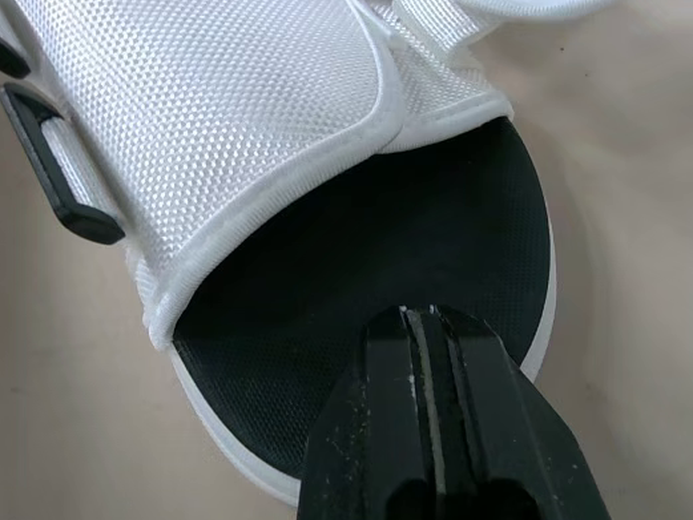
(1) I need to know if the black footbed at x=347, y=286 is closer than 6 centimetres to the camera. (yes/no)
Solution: No
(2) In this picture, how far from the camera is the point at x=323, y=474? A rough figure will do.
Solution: Estimated at 6 centimetres.
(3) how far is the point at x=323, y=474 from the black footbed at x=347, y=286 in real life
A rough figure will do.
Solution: Estimated: 5 centimetres.
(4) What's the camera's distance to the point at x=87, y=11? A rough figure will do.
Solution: About 11 centimetres from the camera.
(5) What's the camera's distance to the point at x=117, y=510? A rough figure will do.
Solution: 11 centimetres or so.
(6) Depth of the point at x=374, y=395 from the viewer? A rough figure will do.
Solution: 6 centimetres or so.
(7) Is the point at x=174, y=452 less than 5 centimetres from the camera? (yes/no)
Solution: No
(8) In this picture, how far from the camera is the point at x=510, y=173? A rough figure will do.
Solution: The depth is 13 centimetres.
